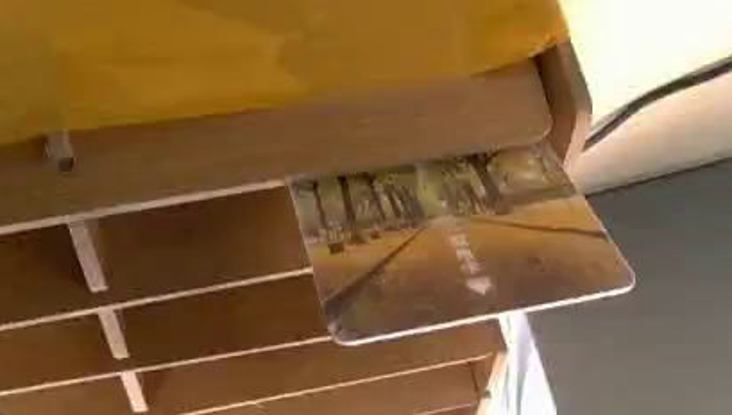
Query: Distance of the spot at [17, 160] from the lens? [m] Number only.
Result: 0.153
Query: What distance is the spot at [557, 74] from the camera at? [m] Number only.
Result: 0.170
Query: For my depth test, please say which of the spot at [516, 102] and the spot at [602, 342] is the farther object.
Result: spot at [602, 342]
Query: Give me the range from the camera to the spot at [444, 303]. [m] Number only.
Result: 0.139
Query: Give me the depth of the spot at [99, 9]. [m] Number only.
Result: 0.156
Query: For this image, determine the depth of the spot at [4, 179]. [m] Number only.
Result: 0.151
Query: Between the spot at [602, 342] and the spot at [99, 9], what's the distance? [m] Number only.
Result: 0.313
